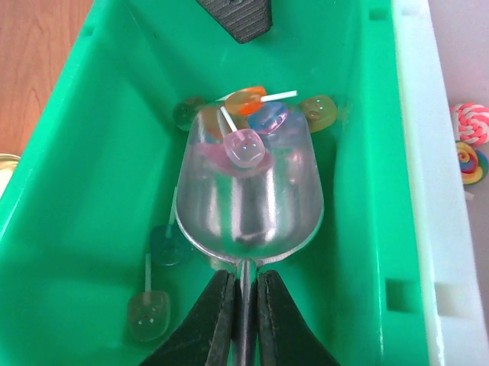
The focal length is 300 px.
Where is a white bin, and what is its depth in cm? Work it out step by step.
Pixel: (416, 191)
Endpoints: (410, 186), (460, 180)
Size in the image = sqrt((460 - 410)**2 + (186 - 180)**2) = 50 px
Real size ~ 1.1 cm
Distance = focal length * real size / size in the image = 300 * 1.1 / 50 = 6.6 cm
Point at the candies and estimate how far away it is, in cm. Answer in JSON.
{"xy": [246, 146], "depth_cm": 13.6}
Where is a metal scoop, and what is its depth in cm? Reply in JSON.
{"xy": [248, 207], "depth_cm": 12.2}
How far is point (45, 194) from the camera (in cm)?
10.0
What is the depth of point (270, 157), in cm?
13.5
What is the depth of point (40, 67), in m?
0.242
